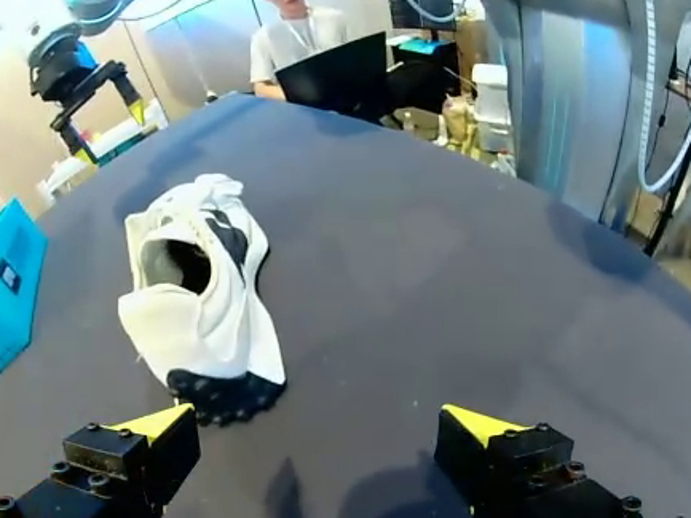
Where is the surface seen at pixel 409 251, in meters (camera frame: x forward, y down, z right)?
(0.309, -0.008, 0.059)

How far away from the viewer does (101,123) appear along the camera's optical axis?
5.292 ft

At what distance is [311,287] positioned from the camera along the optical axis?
29.8 cm

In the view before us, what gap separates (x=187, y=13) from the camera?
4.769ft

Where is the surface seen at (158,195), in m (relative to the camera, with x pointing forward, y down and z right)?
(0.517, -0.117, -0.322)

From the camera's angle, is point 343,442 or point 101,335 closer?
point 343,442

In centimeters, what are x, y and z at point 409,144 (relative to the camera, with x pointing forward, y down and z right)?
(46.1, -16.5, 9.3)

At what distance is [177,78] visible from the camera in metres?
1.726

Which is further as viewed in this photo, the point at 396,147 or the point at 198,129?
the point at 198,129

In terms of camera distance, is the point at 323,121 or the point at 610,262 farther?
the point at 323,121

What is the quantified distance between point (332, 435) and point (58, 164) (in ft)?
7.435

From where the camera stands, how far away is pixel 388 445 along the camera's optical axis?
0.190m

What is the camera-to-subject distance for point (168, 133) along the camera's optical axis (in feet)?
2.642

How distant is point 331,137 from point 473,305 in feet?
1.230

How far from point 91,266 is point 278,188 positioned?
1.029 ft

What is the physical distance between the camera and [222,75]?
1.799 meters

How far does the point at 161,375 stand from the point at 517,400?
22.5cm

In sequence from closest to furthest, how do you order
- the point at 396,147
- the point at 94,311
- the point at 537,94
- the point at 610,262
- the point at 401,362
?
1. the point at 401,362
2. the point at 610,262
3. the point at 94,311
4. the point at 396,147
5. the point at 537,94

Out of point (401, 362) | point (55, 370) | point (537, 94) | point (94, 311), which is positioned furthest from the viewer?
point (537, 94)

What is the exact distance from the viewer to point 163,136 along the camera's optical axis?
799mm

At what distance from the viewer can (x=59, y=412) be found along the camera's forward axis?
0.232 metres

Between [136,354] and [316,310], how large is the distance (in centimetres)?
18.7

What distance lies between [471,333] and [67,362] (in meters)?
0.423
